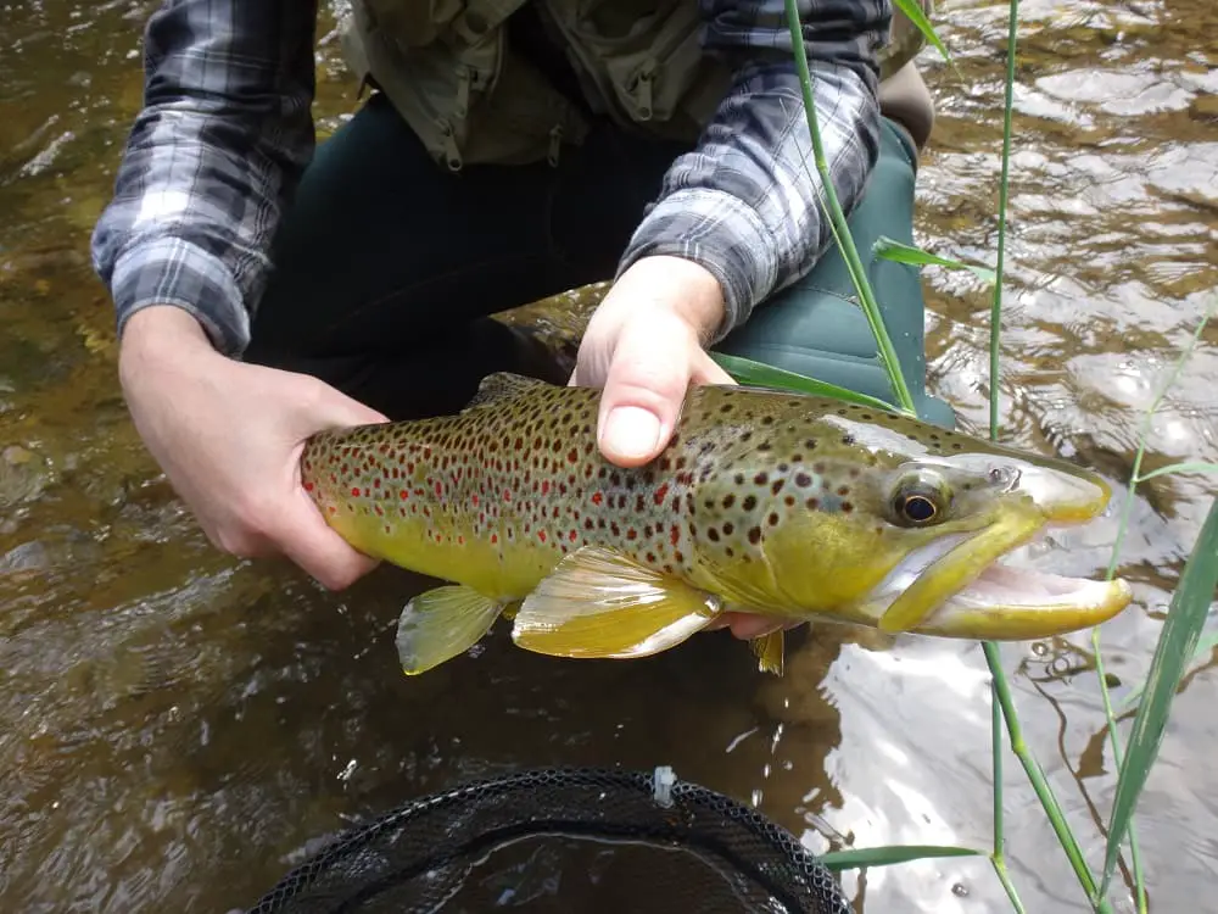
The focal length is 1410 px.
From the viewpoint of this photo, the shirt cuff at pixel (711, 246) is 0.754 meters away.
